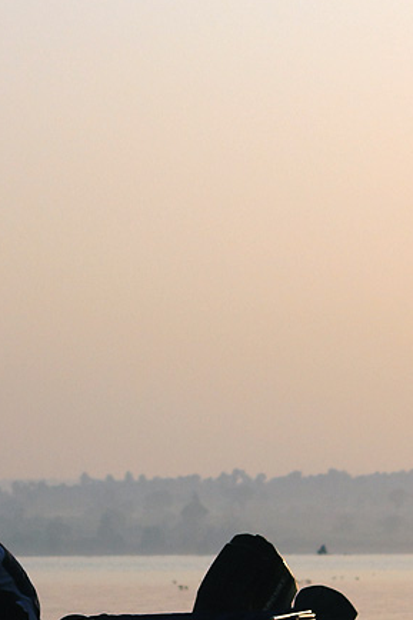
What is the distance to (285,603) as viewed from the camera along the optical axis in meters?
25.8

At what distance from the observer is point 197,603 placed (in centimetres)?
2617

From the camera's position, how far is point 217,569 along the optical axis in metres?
26.0

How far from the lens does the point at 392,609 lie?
6696 centimetres

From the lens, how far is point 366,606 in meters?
70.0

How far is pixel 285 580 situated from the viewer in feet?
84.8

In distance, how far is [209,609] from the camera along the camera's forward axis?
25695 millimetres

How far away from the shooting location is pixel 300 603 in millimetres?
26985

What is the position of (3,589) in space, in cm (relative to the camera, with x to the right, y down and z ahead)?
(-225, 310, 2169)

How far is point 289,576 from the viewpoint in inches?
1013
